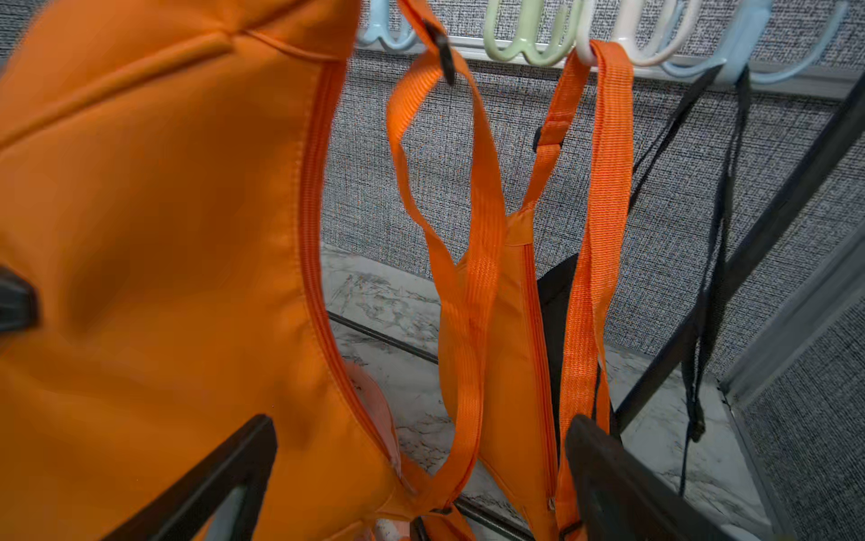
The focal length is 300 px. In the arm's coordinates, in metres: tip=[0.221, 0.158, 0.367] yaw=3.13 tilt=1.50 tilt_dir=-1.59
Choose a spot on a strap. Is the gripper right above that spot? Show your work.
Strap: at (596, 277)
Going straight down, the gripper lands: below the picture
Error right in the picture ≈ 0.126 m
Error up in the picture ≈ 0.127 m
Picture right, in the arm's axes = (cos(yaw), sin(yaw)) = (cos(3.13), sin(3.13)) = (-1.000, 0.012)
Picture up, in the arm's axes = (-sin(yaw), cos(yaw)) = (-0.012, -1.000)
Move = error right × picture right + error up × picture up = 0.126 × (-1.000, 0.012) + 0.127 × (-0.012, -1.000) = (-0.128, -0.125) m
New position = tip + move = (0.221, 0.158) + (-0.128, -0.125) = (0.093, 0.033) m
Distance to move = √((-0.128)² + (-0.125)²) = 0.179 m
Lined up (within 0.02 m)? 0.179 ≥ 0.02, so no
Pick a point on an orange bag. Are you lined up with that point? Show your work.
Orange bag: at (166, 106)
Going straight down, the gripper lands: below the picture
Error right in the picture ≈ -0.079 m
Error up in the picture ≈ 0.039 m
Picture right, in the arm's axes = (cos(yaw), sin(yaw)) = (cos(3.13), sin(3.13)) = (-1.000, 0.012)
Picture up, in the arm's axes = (-sin(yaw), cos(yaw)) = (-0.012, -1.000)
Move = error right × picture right + error up × picture up = -0.079 × (-1.000, 0.012) + 0.039 × (-0.012, -1.000) = (0.079, -0.040) m
New position = tip + move = (0.221, 0.158) + (0.079, -0.040) = (0.300, 0.118) m
Distance to move = √(0.079² + (-0.040)²) = 0.089 m
Lined up (within 0.02 m)? 0.089 ≥ 0.02, so no
